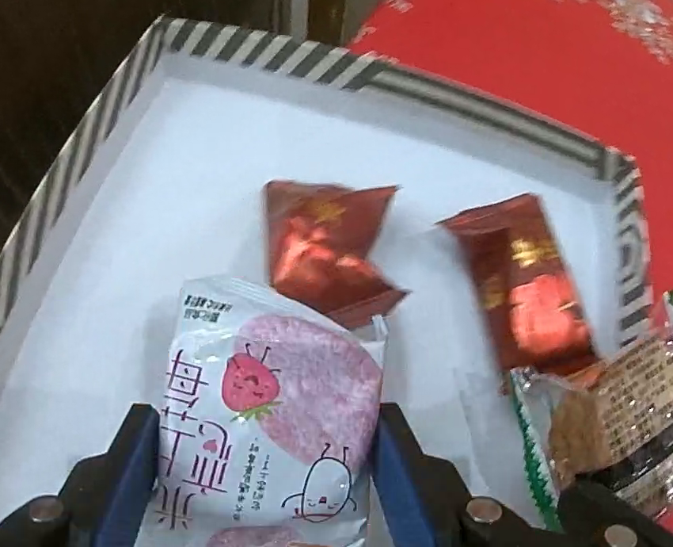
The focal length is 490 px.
Where along the depth axis is point [503, 405], counting from the camera, in cm? Use a full sentence.
Answer:
Point [503, 405] lies at roughly 16.7 cm from the camera.
Out of point [492, 512] and point [507, 34], which one is the farther away? Use a full sentence.
Answer:
In terms of distance to the camera, between point [492, 512] and point [507, 34] the larger belongs to point [507, 34].
What's the distance from my viewpoint to point [386, 92], in cm? Use a full sentence.
Answer:
Seen from the camera, point [386, 92] lies at a depth of 19.3 cm.
camera to point [105, 268] distance pls
(Unit: cm) Use a full sentence.
Answer:
Point [105, 268] is at a depth of 16.7 cm.
Between point [409, 226] and point [266, 316], which is further from where the shot was taken? Use a full sentence.
Answer:
Out of point [266, 316] and point [409, 226], the one further from the camera is point [409, 226].
